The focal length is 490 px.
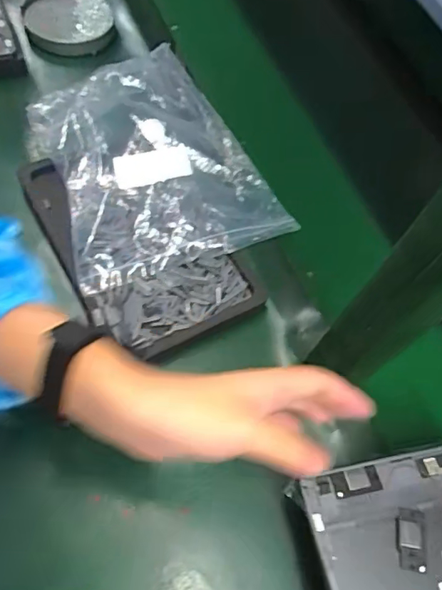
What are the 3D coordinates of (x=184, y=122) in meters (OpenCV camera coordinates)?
(-0.040, -0.193, 0.556)

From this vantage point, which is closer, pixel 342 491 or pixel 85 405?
pixel 85 405

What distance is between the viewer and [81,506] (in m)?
0.388

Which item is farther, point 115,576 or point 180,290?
point 180,290

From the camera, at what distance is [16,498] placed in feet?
1.260

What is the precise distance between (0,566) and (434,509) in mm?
326

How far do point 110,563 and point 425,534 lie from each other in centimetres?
23.6

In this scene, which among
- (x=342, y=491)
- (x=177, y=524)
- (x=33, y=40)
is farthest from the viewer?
(x=33, y=40)

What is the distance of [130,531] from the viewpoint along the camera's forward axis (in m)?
0.382

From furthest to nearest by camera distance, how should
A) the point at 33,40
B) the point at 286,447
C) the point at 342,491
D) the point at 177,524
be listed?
the point at 33,40
the point at 177,524
the point at 342,491
the point at 286,447

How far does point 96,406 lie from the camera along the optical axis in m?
0.268

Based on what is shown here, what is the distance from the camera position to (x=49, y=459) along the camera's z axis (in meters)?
0.398

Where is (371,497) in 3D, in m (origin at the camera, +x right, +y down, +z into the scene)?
(0.110, 0.149, 0.349)

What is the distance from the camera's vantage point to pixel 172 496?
39.5 centimetres

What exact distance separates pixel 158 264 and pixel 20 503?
0.230m

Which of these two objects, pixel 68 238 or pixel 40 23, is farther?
pixel 40 23

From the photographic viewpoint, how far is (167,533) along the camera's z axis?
0.382m

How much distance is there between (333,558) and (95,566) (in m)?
0.180

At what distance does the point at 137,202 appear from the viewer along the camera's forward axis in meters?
0.511

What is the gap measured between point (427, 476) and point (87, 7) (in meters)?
0.661

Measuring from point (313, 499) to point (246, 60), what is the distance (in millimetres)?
597

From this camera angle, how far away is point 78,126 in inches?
19.41

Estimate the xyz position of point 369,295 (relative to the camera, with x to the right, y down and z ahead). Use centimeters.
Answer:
(10.0, 0.0, 32.6)
